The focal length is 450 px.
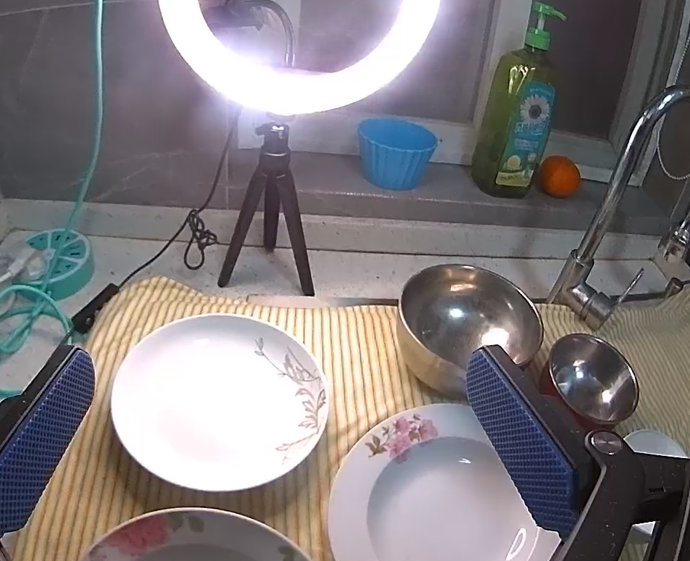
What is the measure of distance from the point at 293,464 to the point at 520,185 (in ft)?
1.62

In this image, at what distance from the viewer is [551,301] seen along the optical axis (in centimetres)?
54.1

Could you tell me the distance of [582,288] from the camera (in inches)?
19.92

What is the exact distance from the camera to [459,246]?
24.84 inches

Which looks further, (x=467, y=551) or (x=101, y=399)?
(x=101, y=399)

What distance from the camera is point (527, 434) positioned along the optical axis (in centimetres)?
8.6

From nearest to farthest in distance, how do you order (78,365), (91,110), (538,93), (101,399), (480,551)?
(78,365), (480,551), (101,399), (91,110), (538,93)

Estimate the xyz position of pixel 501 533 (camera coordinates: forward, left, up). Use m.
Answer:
(0.300, -0.130, -0.204)

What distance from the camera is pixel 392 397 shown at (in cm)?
40.2

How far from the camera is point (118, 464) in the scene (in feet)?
1.00

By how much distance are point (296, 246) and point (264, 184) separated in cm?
8.1

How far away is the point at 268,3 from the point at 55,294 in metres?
0.40

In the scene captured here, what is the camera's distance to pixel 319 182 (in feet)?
1.91

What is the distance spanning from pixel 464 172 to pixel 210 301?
0.43 metres

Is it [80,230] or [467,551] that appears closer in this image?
[467,551]

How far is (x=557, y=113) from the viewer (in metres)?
0.71

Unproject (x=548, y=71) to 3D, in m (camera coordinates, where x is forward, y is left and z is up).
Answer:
(0.501, -0.281, 0.263)
